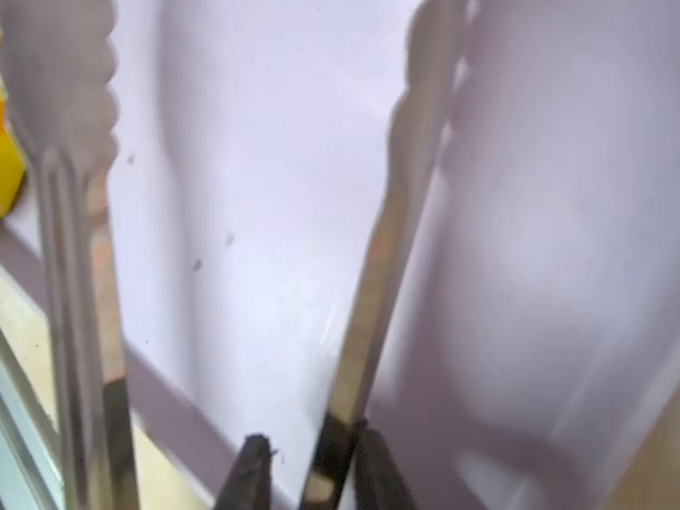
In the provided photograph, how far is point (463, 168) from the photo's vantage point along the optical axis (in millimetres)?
97

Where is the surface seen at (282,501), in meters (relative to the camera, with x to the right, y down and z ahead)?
(-0.016, 0.062, 0.121)

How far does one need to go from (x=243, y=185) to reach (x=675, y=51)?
99mm

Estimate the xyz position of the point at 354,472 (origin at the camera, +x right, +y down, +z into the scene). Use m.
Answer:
(0.003, 0.038, 0.084)

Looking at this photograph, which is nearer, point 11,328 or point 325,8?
point 325,8

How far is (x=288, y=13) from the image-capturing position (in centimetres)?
11.1

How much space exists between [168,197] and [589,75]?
0.115 m

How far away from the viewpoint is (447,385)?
4.02 inches

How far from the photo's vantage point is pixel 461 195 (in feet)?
0.321

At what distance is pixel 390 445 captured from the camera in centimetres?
10.8

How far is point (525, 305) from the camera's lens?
94 mm

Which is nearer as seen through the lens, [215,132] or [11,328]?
[215,132]

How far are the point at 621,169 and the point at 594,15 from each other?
0.096 feet

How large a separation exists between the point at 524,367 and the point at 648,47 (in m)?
0.063

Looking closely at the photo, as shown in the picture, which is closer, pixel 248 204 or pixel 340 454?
pixel 340 454

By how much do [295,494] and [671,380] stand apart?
0.294ft

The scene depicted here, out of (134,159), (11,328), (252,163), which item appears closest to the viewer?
(252,163)

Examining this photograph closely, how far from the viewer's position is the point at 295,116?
0.112 m

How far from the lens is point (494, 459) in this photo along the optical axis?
9.9cm

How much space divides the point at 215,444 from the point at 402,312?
6.9cm

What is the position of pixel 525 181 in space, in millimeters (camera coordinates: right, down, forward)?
(39, -15, 92)

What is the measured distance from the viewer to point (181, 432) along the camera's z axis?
0.130m

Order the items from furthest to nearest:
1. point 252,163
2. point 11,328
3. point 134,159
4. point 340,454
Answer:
point 11,328 → point 134,159 → point 252,163 → point 340,454
